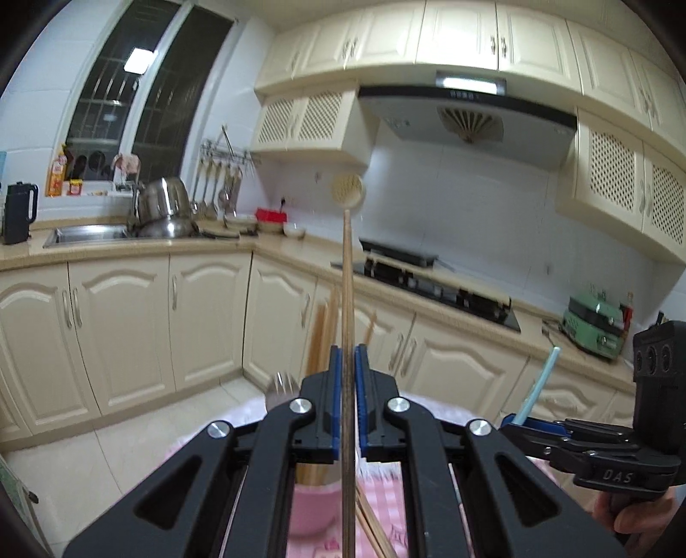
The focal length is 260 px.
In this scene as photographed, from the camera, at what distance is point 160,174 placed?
1190 mm

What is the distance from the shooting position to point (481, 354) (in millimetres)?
728

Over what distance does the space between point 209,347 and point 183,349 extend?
157 mm

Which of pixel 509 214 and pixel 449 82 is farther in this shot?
pixel 509 214

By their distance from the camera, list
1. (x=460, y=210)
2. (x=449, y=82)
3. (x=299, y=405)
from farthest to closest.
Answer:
(x=460, y=210) → (x=449, y=82) → (x=299, y=405)

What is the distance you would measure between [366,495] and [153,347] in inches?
40.82

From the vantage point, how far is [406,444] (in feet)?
0.21

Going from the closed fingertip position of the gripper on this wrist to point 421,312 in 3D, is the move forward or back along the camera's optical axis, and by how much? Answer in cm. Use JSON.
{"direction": "forward", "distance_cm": 68.7}

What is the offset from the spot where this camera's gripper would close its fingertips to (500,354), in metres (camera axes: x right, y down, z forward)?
(0.477, 0.172, 0.564)

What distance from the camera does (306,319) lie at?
3.537 feet

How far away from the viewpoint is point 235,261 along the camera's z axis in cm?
113.7

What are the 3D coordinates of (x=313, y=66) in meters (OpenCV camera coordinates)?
(-0.178, -1.224, 1.079)

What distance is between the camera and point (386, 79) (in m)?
1.02

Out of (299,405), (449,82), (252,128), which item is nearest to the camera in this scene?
(299,405)

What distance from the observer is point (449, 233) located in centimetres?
127.7

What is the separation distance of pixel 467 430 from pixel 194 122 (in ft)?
5.98

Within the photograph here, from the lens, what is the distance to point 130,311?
29.35 inches

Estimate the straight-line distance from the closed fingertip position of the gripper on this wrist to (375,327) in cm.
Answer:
80.1

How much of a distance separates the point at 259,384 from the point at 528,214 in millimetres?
1670

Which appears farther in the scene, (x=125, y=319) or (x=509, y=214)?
(x=509, y=214)

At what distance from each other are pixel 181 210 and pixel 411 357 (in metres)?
1.17

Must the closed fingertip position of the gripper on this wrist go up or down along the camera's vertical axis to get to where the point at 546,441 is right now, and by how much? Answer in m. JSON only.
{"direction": "down", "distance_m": 0.058}

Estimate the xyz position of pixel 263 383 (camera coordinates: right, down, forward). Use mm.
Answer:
(-441, 511, 1300)

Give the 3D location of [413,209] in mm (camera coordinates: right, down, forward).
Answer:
(370, -421, 1358)

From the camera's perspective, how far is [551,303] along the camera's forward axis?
102.7 cm

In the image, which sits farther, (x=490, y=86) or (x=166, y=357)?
(x=166, y=357)

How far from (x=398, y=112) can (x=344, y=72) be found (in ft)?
1.32
